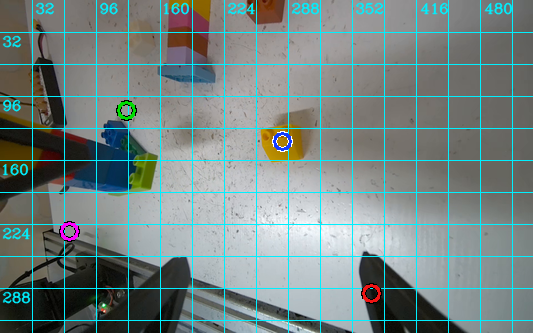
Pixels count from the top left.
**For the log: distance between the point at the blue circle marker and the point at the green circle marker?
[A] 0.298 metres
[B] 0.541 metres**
[A]

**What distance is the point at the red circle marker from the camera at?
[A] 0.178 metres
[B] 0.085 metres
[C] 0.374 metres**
[B]

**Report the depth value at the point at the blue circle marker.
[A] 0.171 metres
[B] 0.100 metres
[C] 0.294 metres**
[A]

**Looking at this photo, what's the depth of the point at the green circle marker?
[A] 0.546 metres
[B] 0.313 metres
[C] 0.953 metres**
[B]

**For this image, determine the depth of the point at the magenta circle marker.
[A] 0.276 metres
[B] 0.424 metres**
[B]

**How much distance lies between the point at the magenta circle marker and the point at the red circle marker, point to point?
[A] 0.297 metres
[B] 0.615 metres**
[B]

